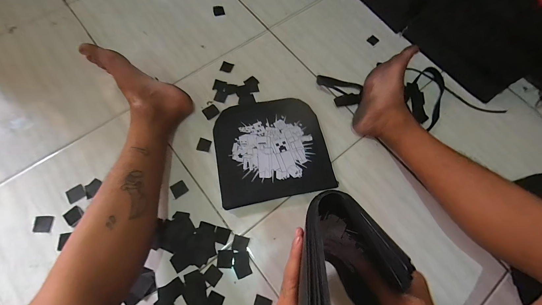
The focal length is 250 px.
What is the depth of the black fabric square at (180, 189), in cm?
54.4
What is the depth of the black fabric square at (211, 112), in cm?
61.0
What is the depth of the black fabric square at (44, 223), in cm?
50.5
